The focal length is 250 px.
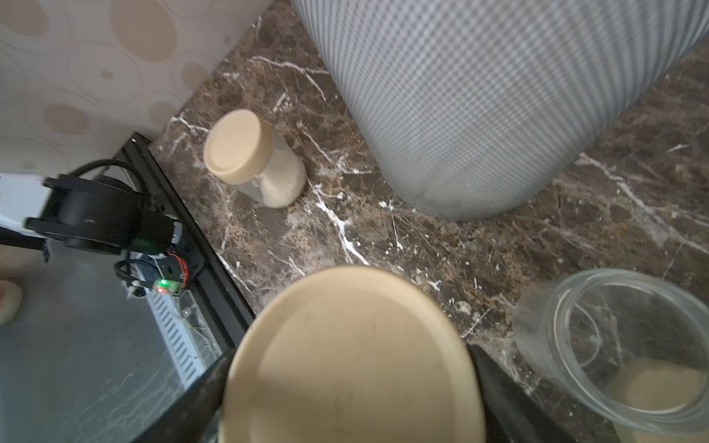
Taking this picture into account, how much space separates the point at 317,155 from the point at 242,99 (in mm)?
227

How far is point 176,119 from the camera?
1.744 ft

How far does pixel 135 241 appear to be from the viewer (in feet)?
1.16

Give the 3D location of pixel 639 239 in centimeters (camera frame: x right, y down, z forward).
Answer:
(27.1, 1.7, 23.4)

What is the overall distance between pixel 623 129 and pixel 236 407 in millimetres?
401

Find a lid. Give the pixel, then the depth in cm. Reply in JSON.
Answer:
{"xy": [353, 356], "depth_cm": 7.7}

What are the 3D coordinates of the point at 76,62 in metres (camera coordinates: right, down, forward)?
(-0.503, -0.266, 0.449)

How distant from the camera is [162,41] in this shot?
51.3 cm

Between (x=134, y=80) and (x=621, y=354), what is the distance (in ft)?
2.77

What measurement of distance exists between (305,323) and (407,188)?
0.656ft

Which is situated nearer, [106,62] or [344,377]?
[344,377]

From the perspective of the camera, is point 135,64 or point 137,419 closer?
point 137,419

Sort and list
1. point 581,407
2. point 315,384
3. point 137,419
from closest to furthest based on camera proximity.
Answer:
point 315,384
point 581,407
point 137,419

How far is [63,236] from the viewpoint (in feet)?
0.96

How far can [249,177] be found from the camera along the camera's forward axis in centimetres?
28.3

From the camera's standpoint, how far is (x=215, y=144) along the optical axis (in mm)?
290

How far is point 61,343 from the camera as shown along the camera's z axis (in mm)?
434

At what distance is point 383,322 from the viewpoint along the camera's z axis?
0.263 feet
